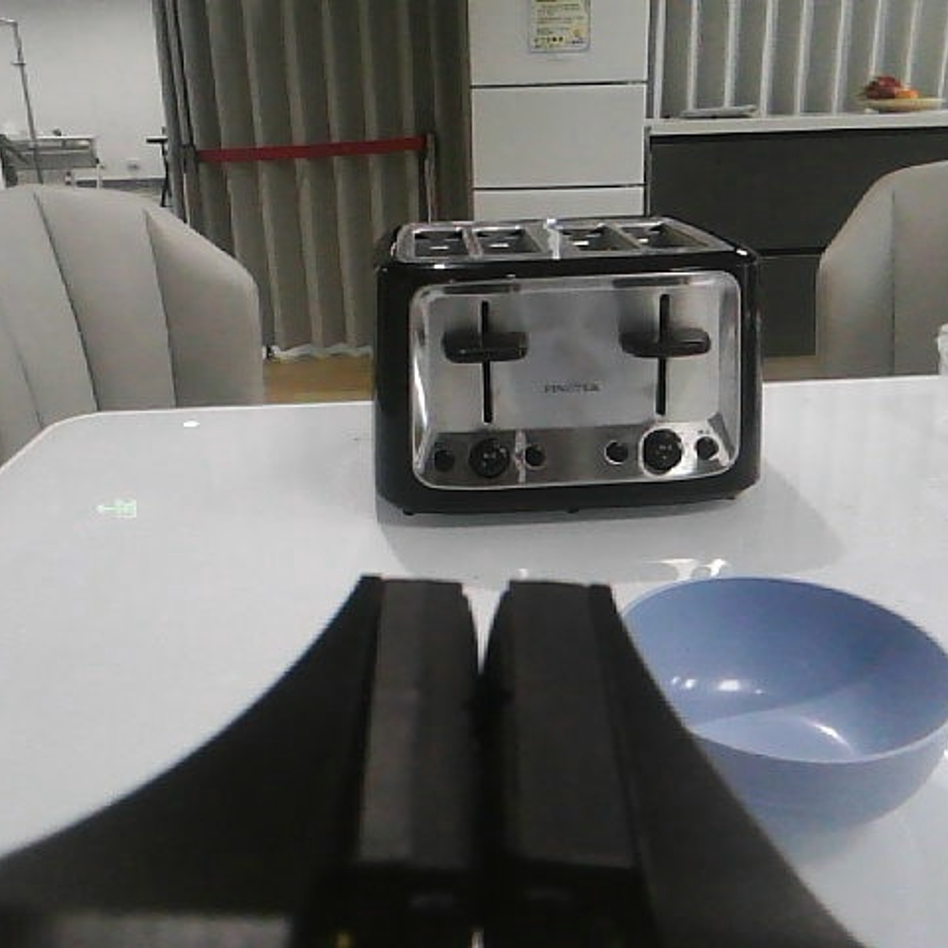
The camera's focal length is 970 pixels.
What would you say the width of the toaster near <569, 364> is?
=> 24.8 cm.
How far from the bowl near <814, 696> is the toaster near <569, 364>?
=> 26.7 cm.
